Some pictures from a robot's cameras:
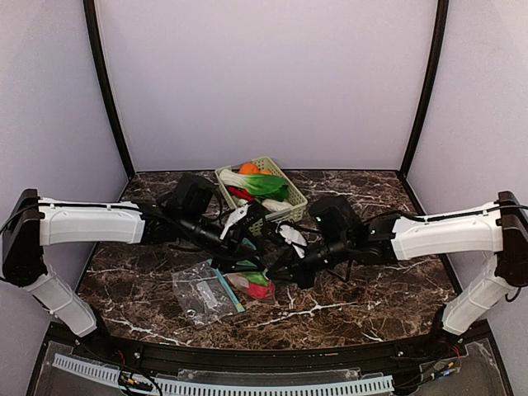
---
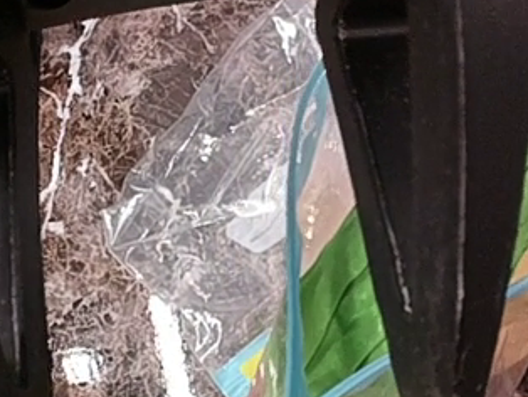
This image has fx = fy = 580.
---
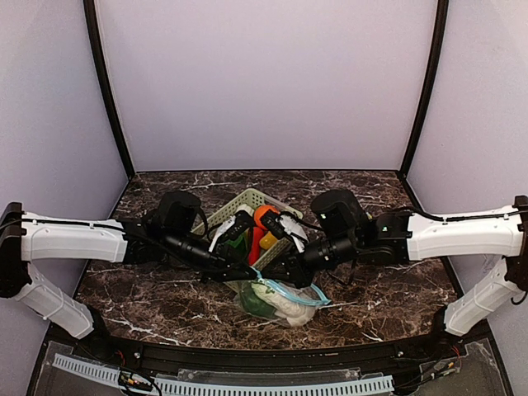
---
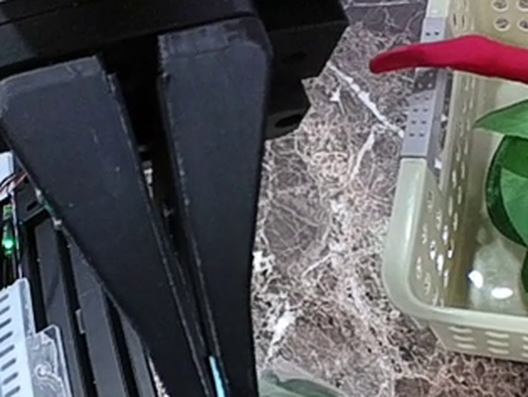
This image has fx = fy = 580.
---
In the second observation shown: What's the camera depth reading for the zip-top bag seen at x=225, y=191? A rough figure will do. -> 0.30 m
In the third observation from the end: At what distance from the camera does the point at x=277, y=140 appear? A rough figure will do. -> 0.30 m
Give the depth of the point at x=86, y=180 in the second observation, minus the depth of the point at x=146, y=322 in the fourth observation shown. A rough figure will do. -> 0.23 m
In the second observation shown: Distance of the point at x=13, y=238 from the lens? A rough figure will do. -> 0.07 m
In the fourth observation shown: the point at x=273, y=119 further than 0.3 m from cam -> no
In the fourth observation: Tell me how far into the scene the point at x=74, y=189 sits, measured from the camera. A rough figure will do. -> 0.09 m
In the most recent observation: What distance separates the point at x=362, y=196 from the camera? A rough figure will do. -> 0.32 m
